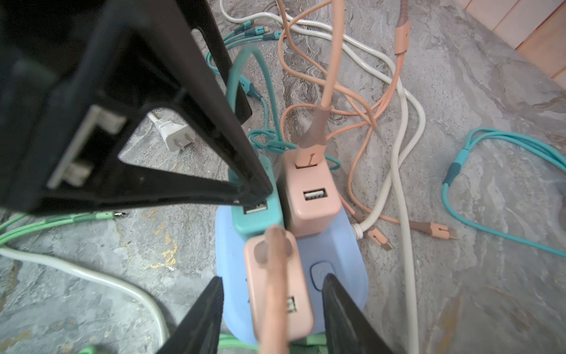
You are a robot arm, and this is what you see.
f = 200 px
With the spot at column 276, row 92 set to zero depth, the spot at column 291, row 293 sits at -16.9cm.
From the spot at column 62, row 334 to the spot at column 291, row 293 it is 17.7cm.
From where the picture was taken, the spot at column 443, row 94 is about 24.5cm away.
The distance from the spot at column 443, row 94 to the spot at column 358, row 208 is 19.3cm.
